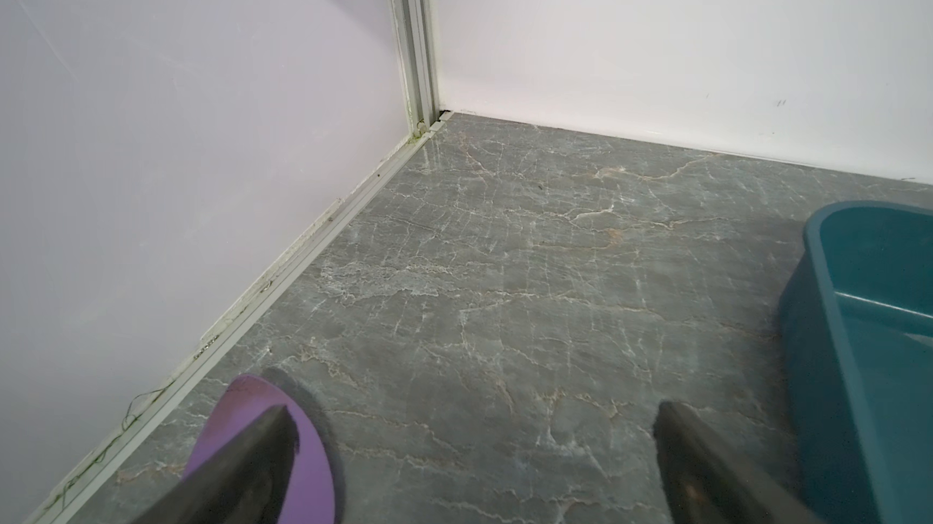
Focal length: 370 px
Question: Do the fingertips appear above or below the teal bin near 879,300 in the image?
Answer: below

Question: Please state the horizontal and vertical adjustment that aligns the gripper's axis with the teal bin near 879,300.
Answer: 257 millimetres right, then 55 millimetres down

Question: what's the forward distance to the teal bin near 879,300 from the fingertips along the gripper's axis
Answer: 116 millimetres

